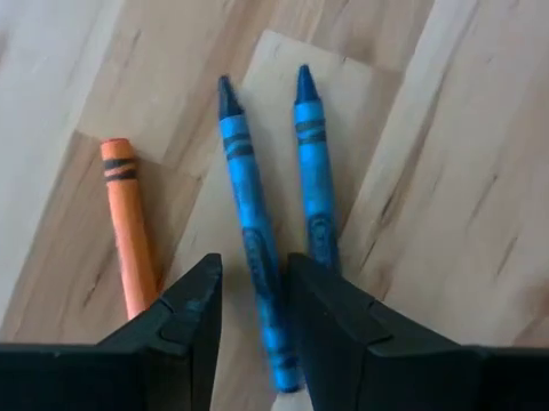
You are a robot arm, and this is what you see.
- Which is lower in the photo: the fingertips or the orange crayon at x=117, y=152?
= the fingertips
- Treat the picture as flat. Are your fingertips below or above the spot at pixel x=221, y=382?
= above
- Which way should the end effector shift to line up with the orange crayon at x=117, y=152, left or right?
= left
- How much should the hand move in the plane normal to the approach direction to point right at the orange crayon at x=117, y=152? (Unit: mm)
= 42 left, 34 up
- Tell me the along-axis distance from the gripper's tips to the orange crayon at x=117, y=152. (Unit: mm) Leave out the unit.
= 11
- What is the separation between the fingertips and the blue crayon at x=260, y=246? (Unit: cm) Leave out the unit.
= 0.9
